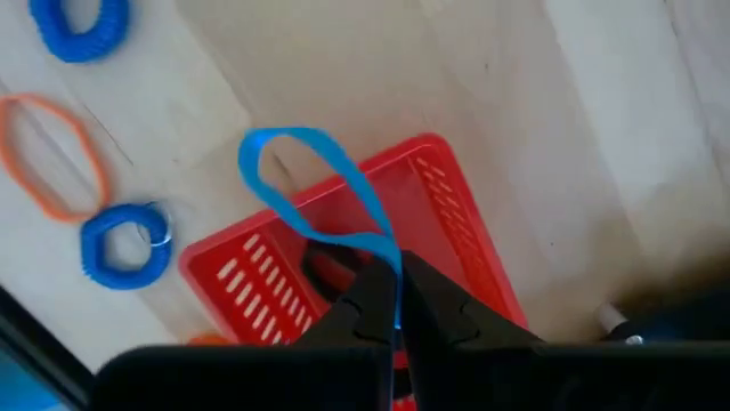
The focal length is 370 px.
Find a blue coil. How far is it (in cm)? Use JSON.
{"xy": [118, 279], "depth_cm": 20.5}
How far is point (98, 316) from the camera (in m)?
0.22
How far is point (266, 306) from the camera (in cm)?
17.8
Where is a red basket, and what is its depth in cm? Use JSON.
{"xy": [240, 266], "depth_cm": 17.2}
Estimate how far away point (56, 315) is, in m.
0.22
